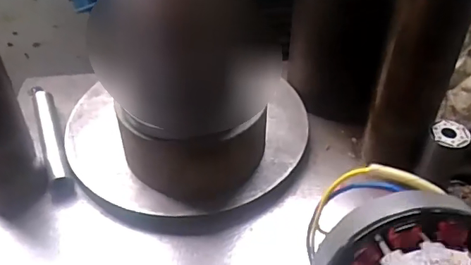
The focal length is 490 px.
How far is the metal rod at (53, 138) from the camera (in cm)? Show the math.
Edge pixels: (42, 88), (64, 203)
True size ≈ 13.1 cm
Size in pixels = √((64 − 42)² + (203 − 88)²) = 117 px
Depth = focal length × true size ÷ size in pixels = 490 × 13.1 ÷ 117 = 54.9 cm
